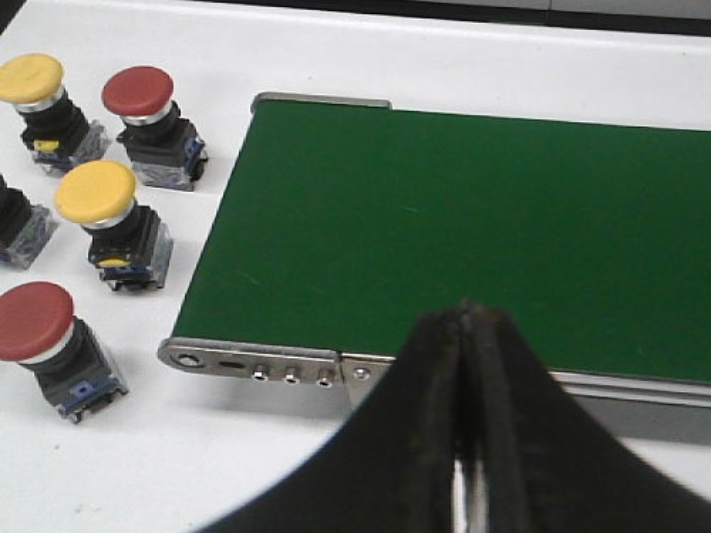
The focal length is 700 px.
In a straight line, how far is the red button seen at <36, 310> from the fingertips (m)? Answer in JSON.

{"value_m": 0.267}

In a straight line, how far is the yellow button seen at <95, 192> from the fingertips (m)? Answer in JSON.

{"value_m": 0.294}

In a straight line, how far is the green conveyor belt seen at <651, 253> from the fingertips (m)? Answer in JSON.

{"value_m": 0.243}

